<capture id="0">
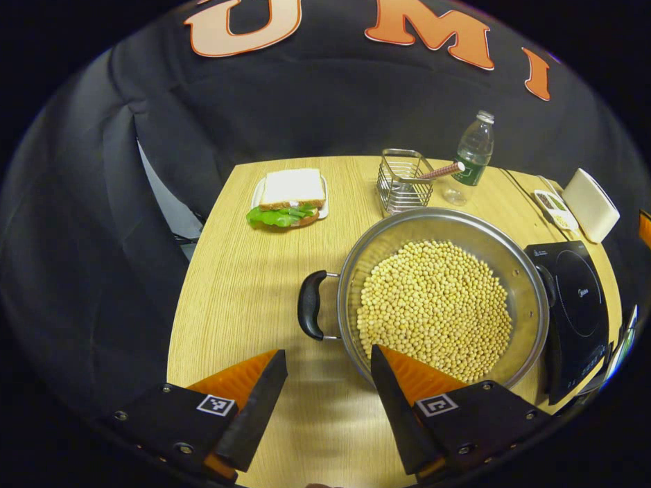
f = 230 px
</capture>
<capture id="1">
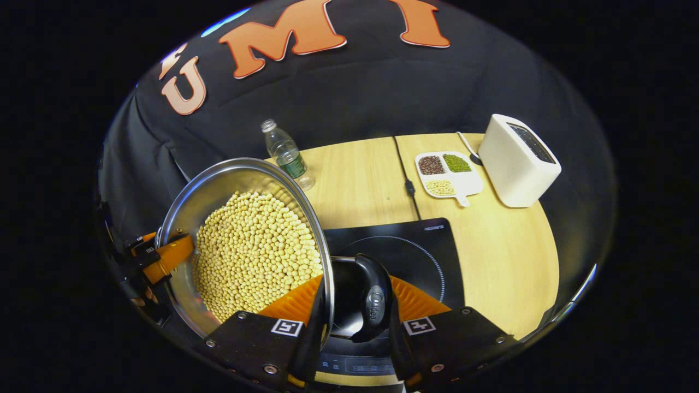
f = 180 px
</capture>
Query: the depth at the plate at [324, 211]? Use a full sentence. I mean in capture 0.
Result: The estimated depth of the plate at [324, 211] from the camera is 36.6 centimeters.
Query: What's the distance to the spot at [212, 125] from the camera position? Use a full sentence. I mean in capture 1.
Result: The spot at [212, 125] lies at roughly 46.3 centimeters from the camera.
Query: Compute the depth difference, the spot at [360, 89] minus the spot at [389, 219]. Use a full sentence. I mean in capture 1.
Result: From the camera, the spot at [360, 89] is more distant than the spot at [389, 219] by 5.3 centimeters.
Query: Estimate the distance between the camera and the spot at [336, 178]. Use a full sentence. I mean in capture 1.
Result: The camera is separated from the spot at [336, 178] by 42.2 centimeters.
